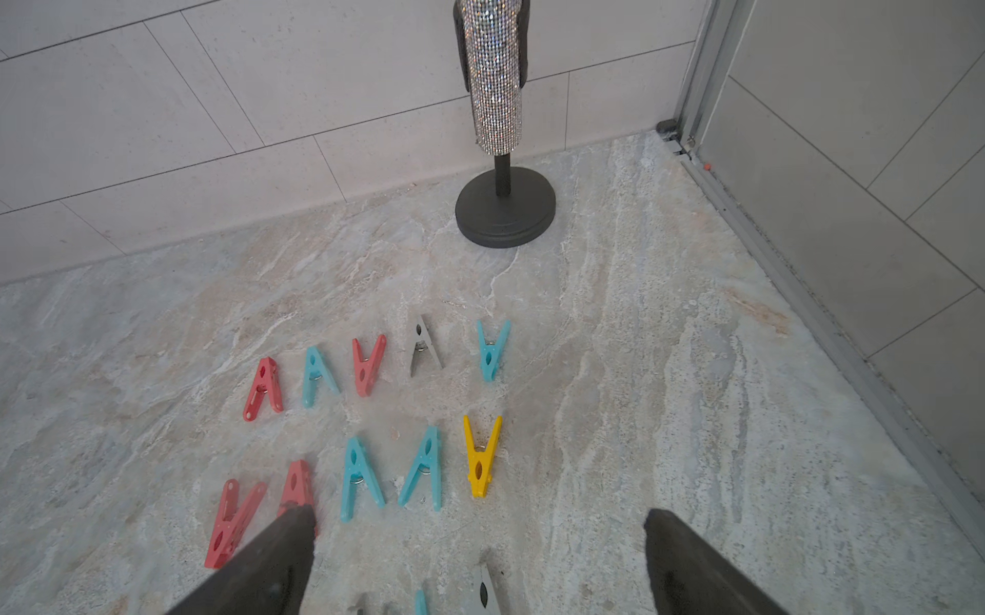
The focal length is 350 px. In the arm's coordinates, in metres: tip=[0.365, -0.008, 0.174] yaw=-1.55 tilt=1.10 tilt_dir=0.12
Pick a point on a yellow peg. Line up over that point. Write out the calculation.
Yellow peg: at (480, 457)
Where the gripper would land: (522, 563)
Offset right in the image ~ -0.025 m
Offset up in the image ~ 0.059 m
Image right, in the arm's axes = (cos(yaw), sin(yaw)) = (cos(-1.55), sin(-1.55)) = (0.021, -1.000)
Image up, in the arm's axes = (-sin(yaw), cos(yaw)) = (1.000, 0.021)
Move = offset right * image right + offset up * image up = -0.025 * (0.021, -1.000) + 0.059 * (1.000, 0.021) = (0.058, 0.026) m
New position = tip + move = (0.365, -0.008) + (0.058, 0.026) = (0.423, 0.018) m
Length of the move = sqrt(0.058**2 + 0.026**2) = 0.064 m
Lined up before the move (within 0.02 m)? 0.064 >= 0.02, so no
